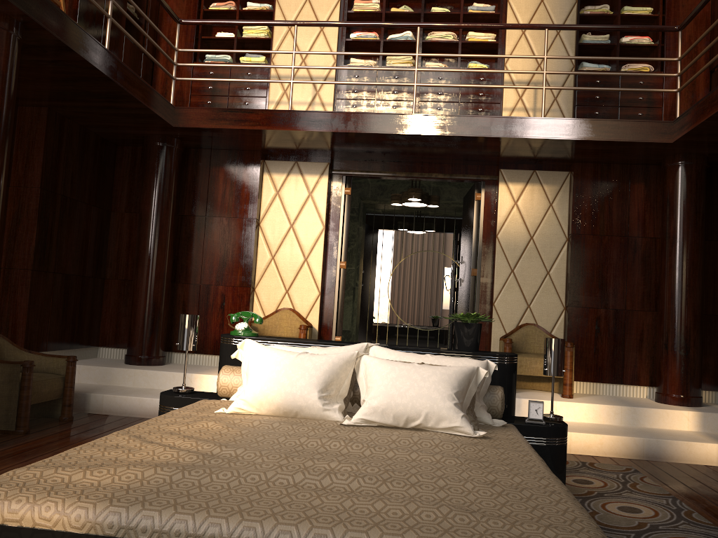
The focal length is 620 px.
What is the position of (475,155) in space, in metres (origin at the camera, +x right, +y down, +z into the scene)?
(0.97, -0.96, 5.22)

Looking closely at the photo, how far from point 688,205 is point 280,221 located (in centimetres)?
332

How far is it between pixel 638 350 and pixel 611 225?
105 cm

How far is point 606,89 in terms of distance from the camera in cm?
466

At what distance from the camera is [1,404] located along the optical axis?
3.59 m

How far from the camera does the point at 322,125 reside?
15.8ft

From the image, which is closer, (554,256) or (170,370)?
(170,370)

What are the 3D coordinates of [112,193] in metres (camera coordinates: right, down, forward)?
(-2.23, -0.68, 5.64)

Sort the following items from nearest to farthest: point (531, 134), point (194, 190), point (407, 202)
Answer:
point (531, 134) → point (194, 190) → point (407, 202)

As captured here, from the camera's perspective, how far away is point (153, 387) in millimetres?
4796

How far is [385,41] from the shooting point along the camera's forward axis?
5.74 metres

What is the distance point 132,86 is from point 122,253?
1.84 m

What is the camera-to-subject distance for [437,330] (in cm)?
724

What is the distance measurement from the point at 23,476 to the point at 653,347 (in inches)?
189

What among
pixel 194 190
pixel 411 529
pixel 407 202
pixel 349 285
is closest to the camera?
pixel 411 529

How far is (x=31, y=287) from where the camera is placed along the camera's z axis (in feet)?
14.9

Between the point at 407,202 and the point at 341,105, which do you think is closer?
the point at 341,105

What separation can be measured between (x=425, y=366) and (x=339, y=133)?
2775 millimetres

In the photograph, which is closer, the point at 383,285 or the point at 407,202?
the point at 407,202

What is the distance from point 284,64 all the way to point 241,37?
576 mm

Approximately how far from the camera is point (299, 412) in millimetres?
2451

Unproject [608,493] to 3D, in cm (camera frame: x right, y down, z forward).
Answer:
(124, 112, 309)

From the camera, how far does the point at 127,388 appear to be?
4.72 metres
